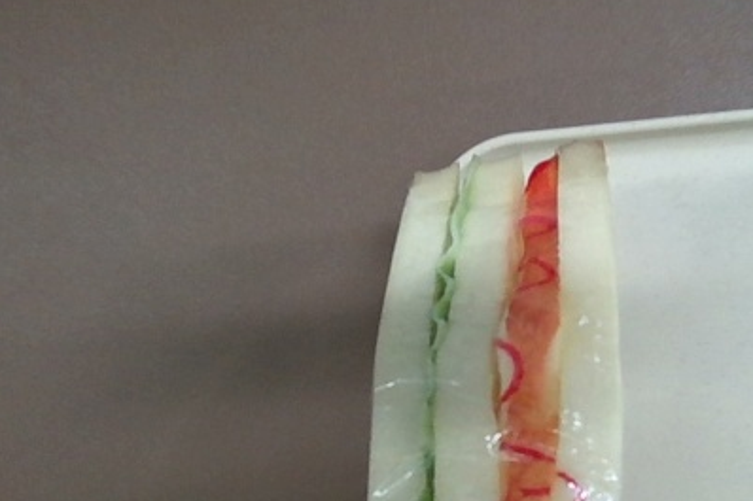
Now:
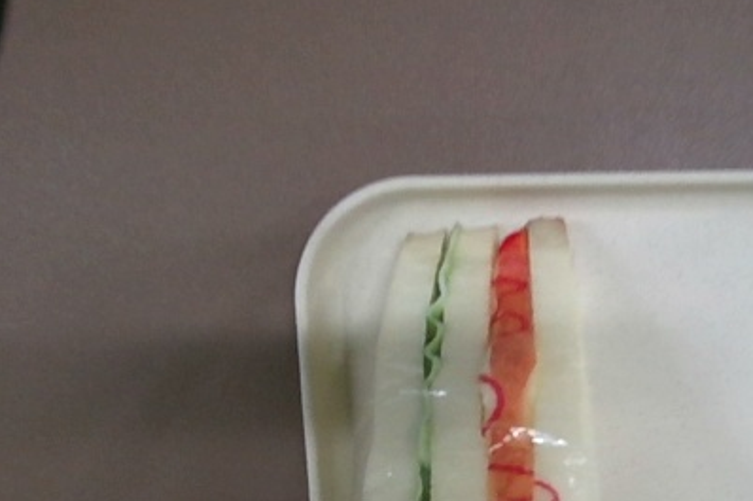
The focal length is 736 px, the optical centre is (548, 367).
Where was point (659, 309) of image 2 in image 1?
[739, 235]
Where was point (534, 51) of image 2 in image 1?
[614, 11]
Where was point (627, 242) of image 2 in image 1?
[707, 177]
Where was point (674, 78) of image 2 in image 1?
[743, 23]
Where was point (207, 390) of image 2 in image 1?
[350, 333]
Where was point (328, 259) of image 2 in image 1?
hidden
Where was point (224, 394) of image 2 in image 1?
[364, 336]
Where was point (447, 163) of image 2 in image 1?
[543, 119]
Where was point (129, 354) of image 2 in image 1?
[284, 307]
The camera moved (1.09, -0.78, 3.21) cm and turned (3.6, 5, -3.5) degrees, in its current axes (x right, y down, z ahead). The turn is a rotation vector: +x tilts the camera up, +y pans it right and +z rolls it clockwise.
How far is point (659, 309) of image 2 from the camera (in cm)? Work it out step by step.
In image 1: (739, 235)
Lens distortion: small
Corrected for the turn = (739, 235) rotated by (-3.6, -5, 3.5) degrees = (677, 294)
Shift in x = 677 - 659 = 18 px
Pixels from centre = 677 - 548 = 129 px
Depth = (focal length * move right - pixels from centre * move ahead) / shift = (736 * 1.09 - 129 * 3.21) / 18 = (802.24 - 414.09) / 18 = 388.15 / 18 = 21.6 cm
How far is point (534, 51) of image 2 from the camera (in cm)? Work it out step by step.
In image 1: (614, 11)
Lens distortion: small
Corrected for the turn = (614, 11) rotated by (-3.6, -5, 3.5) degrees = (568, 71)
Shift in x = 568 - 534 = 34 px
Pixels from centre = 568 - 548 = 20 px
Depth = (focal length * move right - pixels from centre * move ahead) / shift = (736 * 1.09 - 20 * 3.21) / 34 = (802.24 - 64.2) / 34 = 738.04 / 34 = 21.7 cm
